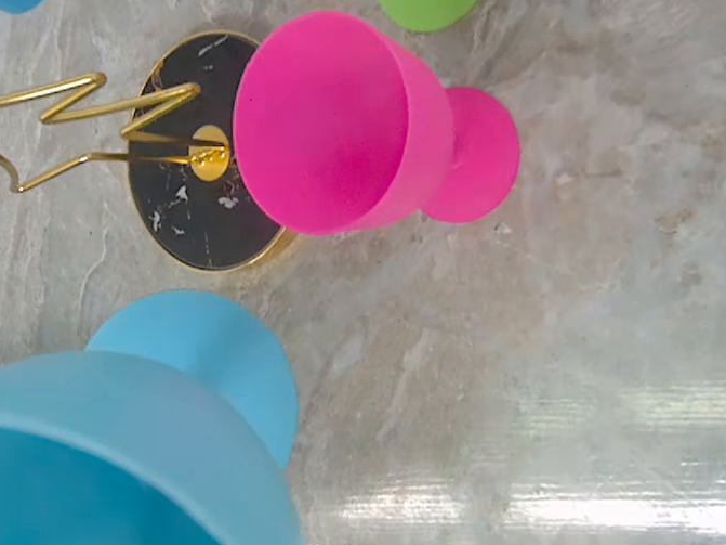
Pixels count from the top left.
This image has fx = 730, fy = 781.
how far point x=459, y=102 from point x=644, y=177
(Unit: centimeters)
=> Roughly 11.1 centimeters.
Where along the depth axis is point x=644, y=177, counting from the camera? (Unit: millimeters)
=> Looks like 394 millimeters.
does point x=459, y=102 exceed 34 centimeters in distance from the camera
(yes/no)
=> Yes
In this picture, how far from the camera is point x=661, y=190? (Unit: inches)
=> Approximately 15.4 inches.
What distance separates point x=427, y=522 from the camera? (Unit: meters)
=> Somewhere near 0.463 meters.
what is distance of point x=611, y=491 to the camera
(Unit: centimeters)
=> Around 41.3 centimeters.
